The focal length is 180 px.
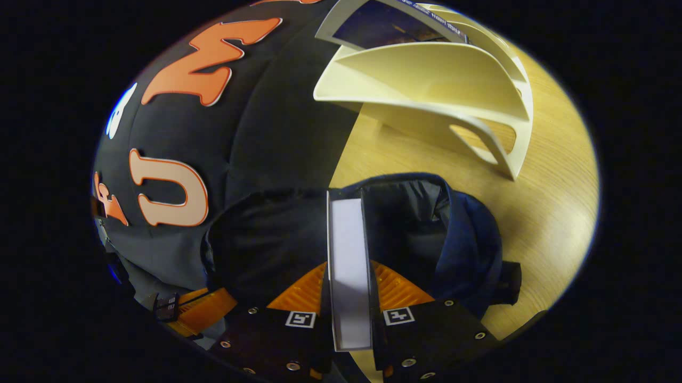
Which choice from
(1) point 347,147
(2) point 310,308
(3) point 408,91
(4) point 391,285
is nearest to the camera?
(2) point 310,308

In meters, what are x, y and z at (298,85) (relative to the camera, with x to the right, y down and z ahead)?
(-0.111, -0.320, 0.335)

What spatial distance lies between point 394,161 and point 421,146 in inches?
2.73

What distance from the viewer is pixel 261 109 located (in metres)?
0.330

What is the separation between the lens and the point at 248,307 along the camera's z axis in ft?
0.190

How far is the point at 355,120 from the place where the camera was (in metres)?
0.477

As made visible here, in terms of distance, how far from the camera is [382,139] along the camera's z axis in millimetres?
357

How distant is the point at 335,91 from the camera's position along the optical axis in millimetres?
207

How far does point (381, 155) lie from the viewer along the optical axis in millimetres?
354

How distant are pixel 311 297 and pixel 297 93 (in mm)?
460

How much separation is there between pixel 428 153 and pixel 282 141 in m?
0.347

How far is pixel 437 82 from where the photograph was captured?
204mm

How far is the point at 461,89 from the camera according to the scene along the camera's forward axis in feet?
0.547

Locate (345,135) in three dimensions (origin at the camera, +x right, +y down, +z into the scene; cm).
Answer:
(1.1, -21.1, 48.7)

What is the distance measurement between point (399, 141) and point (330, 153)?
241 millimetres

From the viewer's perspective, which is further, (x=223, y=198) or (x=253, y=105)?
(x=223, y=198)

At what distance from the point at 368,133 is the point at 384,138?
0.073m

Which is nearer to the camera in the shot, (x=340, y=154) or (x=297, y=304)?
(x=297, y=304)

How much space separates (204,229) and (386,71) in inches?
25.47

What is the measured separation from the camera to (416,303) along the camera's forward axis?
2.71 inches

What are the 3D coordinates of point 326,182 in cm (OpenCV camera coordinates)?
(-5.0, -5.1, 54.4)

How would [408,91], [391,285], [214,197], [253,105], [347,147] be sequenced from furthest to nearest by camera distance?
[347,147], [214,197], [253,105], [408,91], [391,285]

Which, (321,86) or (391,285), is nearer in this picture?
(391,285)
